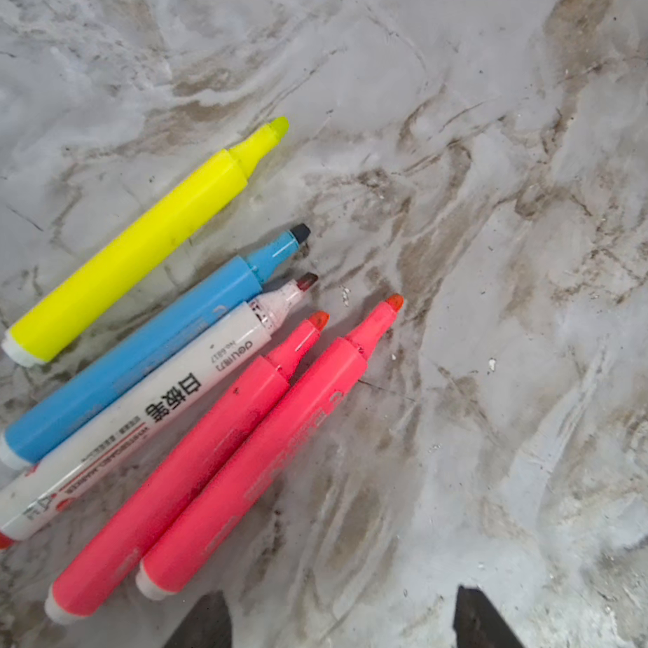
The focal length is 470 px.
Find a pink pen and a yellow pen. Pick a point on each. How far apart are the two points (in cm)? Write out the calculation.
Pink pen: at (80, 589), depth ≈ 14.3 cm
Yellow pen: at (113, 271), depth ≈ 16.1 cm
Offset across the image ≈ 9.3 cm
Depth offset = 16.1 − 14.3 = 1.8 cm
Total distance = √(offset across the image² + depth offset²) = √(9.3² + 1.8²) = 9.5 cm
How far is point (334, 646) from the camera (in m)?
0.16
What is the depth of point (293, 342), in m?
0.16
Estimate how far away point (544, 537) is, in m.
0.17
